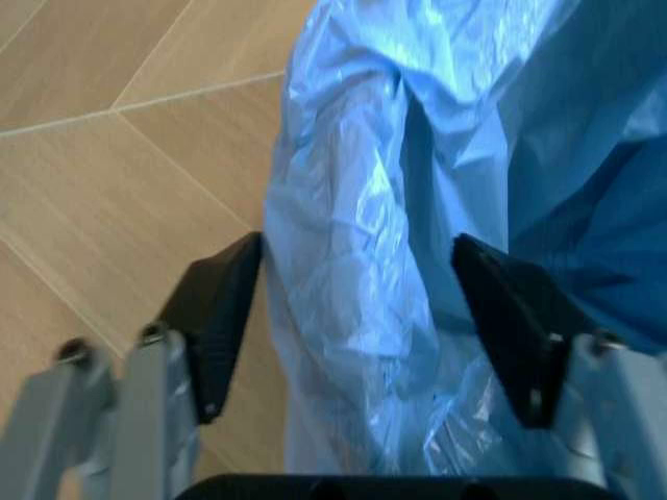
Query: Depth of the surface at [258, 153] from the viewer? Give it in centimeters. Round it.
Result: Somewhere near 36 centimeters.
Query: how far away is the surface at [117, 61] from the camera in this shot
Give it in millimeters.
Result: Close to 376 millimeters.
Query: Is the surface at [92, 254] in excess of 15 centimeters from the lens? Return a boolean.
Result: True
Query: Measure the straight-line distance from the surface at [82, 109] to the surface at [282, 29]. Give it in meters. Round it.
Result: approx 0.23 meters
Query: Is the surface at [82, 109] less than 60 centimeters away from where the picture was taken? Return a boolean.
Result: True
